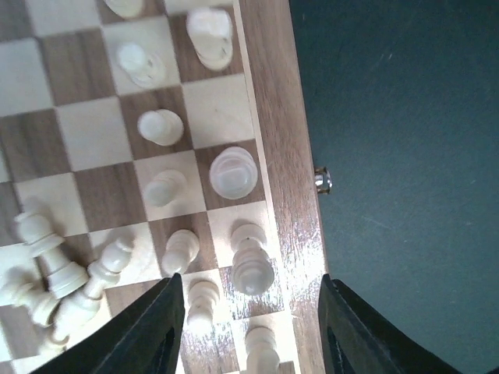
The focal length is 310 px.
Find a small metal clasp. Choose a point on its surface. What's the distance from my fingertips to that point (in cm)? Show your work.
Where the fingertips would meet: at (252, 294), depth ≈ 9.6 cm
Small metal clasp: at (323, 181), depth ≈ 15.9 cm
Forward = object depth - fingertip depth = 15.9 - 9.6 = 6.3 cm
Right of the fingertips ≈ 3.7 cm
Down from the fingertips ≈ -3.7 cm
Distance = √(forward² + right² + down²) = √(6.3² + 3.7² + (-3.7)²) = 8.2 cm
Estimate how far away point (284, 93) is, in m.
0.14
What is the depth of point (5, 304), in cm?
15.5
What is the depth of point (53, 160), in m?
0.14
